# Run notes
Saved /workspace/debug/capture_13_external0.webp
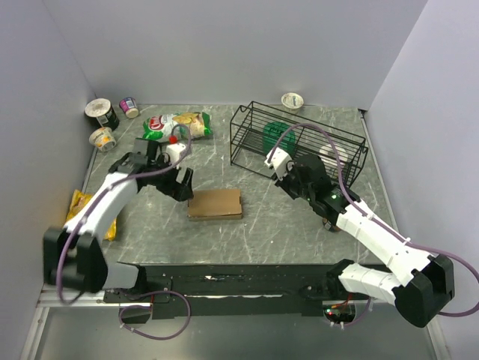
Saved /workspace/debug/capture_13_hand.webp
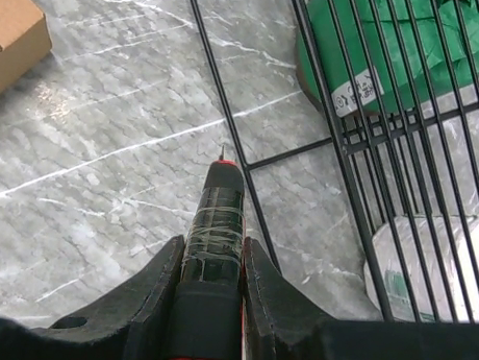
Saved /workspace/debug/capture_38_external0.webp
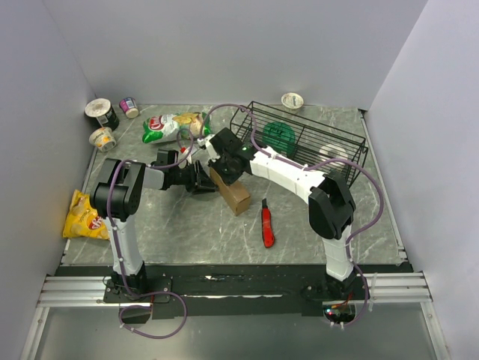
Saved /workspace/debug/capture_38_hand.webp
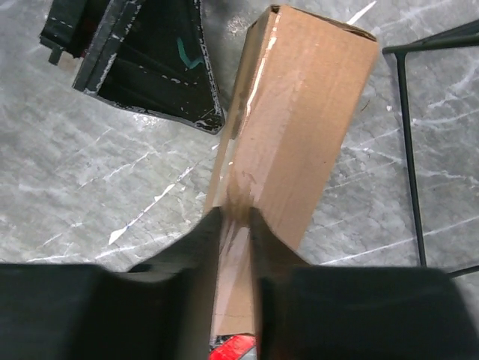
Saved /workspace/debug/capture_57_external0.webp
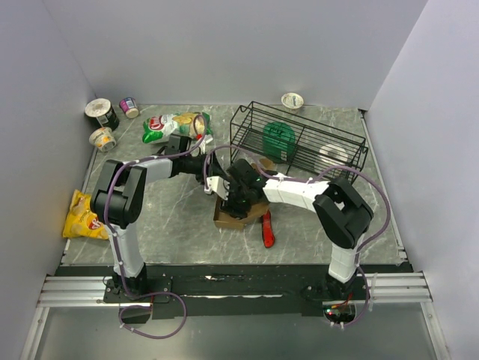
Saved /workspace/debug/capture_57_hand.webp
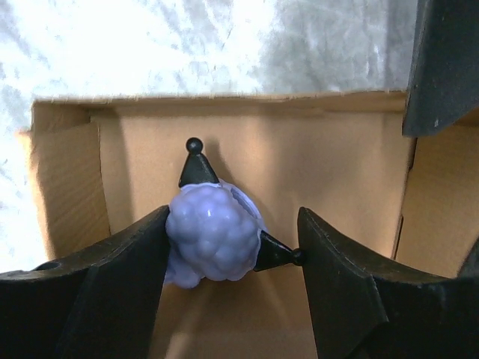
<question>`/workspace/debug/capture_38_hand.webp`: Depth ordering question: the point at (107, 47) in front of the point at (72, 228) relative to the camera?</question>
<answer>Yes.</answer>
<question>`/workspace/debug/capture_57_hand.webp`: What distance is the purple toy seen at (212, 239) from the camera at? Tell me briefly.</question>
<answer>11.9cm or so.</answer>
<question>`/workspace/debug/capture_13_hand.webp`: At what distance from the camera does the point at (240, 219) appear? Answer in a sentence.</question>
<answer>The point at (240, 219) sits about 14.3cm away.</answer>
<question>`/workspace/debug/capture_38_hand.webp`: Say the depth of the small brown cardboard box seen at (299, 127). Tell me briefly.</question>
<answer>Estimated at 13.2cm.</answer>
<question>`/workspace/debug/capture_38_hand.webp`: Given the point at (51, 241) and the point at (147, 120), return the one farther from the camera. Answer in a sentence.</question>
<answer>My answer is the point at (51, 241).</answer>
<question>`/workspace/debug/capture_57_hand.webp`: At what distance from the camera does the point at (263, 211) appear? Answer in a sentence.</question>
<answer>The camera is 17.1cm from the point at (263, 211).</answer>
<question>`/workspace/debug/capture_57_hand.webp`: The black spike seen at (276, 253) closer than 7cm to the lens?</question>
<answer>No.</answer>
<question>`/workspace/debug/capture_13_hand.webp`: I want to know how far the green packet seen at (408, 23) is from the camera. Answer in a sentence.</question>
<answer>The green packet seen at (408, 23) sits about 24.9cm away.</answer>
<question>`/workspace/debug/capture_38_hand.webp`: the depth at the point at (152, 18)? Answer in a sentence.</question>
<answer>I'd say 13.2cm.</answer>
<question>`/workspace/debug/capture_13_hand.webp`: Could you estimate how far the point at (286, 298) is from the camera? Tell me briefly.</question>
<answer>Maybe 8.9cm.</answer>
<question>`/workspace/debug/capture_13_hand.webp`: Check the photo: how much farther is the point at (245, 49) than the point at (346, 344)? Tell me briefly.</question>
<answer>31.5cm.</answer>
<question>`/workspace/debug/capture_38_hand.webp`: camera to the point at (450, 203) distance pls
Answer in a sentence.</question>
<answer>It's roughly 25.7cm from the lens.</answer>
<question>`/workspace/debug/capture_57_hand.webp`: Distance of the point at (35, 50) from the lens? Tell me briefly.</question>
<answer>Close to 13.6cm.</answer>
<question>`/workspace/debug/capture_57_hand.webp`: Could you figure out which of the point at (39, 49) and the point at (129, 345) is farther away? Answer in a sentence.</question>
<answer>The farther one is the point at (39, 49).</answer>
